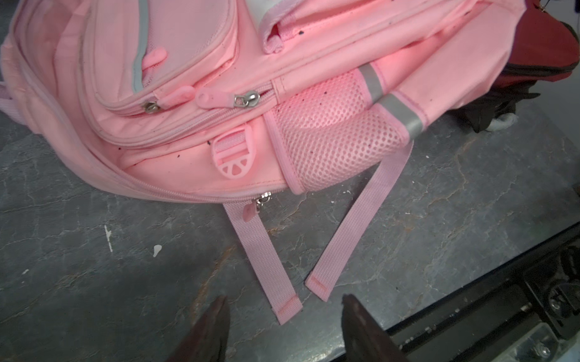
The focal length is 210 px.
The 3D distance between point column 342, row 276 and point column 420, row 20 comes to 21.0cm.
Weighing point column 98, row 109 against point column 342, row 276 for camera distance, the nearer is point column 98, row 109.
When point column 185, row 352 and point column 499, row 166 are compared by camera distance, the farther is point column 499, row 166.
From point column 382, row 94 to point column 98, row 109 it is 20.8cm.
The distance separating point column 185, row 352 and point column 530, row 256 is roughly 42.0cm.
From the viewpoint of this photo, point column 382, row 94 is 13.7cm away.
